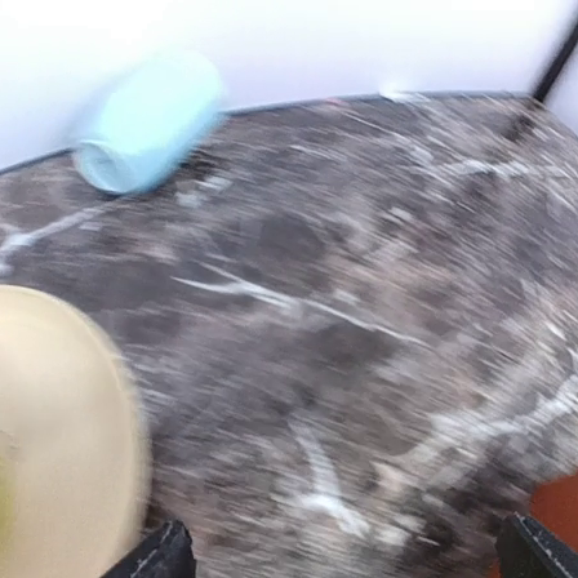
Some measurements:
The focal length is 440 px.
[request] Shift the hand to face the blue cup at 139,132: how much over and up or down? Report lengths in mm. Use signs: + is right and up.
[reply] -137, 91
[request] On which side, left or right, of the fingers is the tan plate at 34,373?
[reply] left
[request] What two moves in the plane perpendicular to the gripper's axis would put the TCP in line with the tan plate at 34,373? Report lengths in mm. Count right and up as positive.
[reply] -177, -31
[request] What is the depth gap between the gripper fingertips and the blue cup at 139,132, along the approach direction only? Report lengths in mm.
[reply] 225
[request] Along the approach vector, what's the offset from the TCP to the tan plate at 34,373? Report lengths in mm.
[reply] 115
